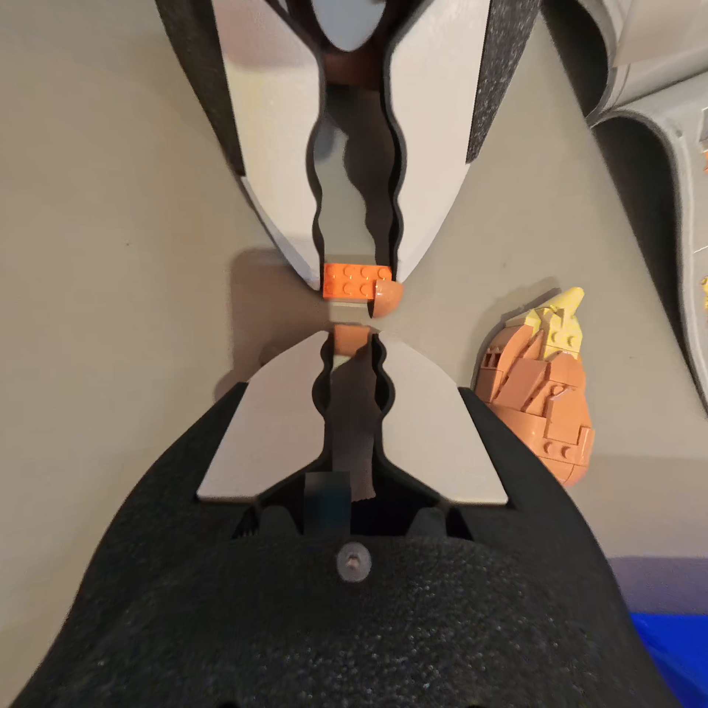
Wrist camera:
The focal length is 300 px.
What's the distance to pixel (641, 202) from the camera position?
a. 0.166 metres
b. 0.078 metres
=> a. 0.166 metres
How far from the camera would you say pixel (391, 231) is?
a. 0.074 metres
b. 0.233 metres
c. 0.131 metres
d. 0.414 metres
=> c. 0.131 metres
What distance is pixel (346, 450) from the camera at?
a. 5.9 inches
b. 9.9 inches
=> a. 5.9 inches
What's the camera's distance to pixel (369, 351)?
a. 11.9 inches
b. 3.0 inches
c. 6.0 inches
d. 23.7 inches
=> c. 6.0 inches
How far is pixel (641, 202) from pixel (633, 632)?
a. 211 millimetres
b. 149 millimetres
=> a. 211 millimetres
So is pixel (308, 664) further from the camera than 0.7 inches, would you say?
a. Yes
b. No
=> a. Yes
